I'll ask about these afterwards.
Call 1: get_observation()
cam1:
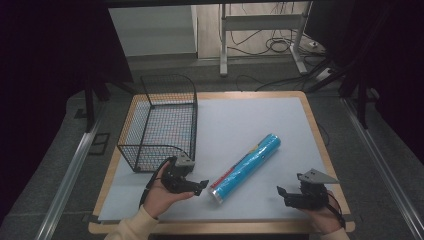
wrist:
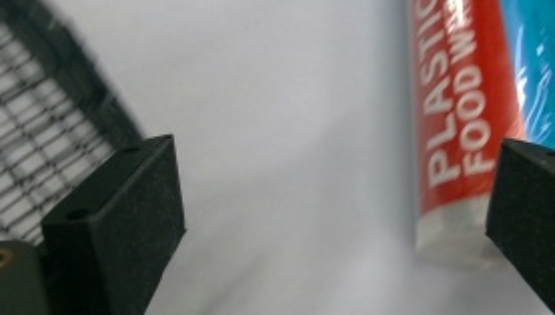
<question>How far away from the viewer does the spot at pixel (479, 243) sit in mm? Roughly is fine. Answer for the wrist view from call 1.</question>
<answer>143 mm</answer>
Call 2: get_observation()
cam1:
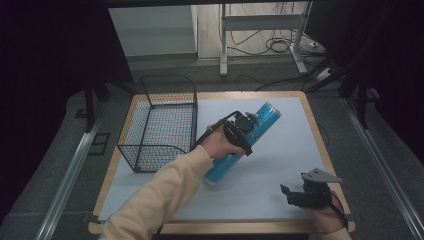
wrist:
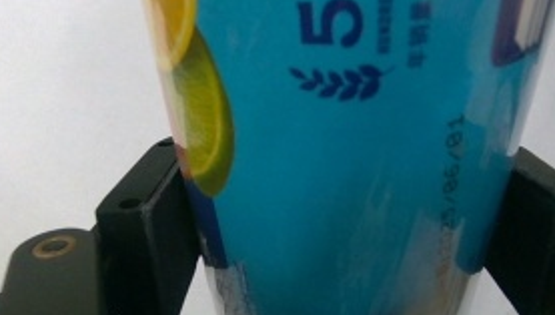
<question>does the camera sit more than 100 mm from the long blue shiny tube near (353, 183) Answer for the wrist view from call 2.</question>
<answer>No</answer>
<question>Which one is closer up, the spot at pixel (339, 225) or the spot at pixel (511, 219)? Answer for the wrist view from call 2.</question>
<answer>The spot at pixel (339, 225)</answer>
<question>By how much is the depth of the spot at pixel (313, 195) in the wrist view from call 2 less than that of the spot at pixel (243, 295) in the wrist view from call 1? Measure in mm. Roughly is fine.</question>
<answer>98 mm</answer>
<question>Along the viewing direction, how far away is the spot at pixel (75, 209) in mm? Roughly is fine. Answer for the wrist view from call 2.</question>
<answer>227 mm</answer>
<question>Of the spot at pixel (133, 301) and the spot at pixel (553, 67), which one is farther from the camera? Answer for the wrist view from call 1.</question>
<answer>The spot at pixel (553, 67)</answer>
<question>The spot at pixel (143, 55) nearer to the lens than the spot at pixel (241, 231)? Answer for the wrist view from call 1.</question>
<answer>No</answer>
